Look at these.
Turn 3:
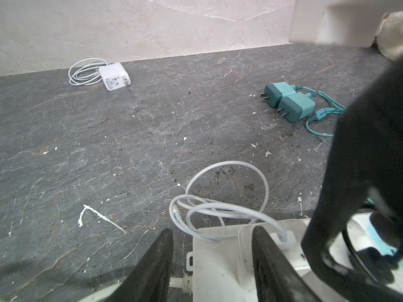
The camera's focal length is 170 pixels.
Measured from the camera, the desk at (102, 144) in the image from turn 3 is 284 mm away.
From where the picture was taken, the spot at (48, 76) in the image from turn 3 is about 424 mm away.
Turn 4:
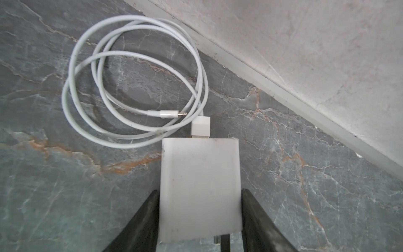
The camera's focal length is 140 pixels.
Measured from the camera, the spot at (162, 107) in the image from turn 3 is 332 mm away.
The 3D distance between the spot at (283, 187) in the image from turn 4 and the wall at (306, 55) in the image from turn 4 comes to 112 mm.
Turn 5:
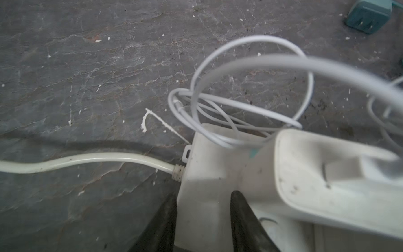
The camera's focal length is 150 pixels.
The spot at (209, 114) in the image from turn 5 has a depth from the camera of 158 mm.
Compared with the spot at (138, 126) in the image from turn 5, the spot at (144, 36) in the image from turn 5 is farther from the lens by 50 mm.
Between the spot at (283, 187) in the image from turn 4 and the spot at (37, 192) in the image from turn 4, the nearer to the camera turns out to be the spot at (37, 192) in the image from turn 4.
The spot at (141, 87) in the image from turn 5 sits 171 mm from the camera.
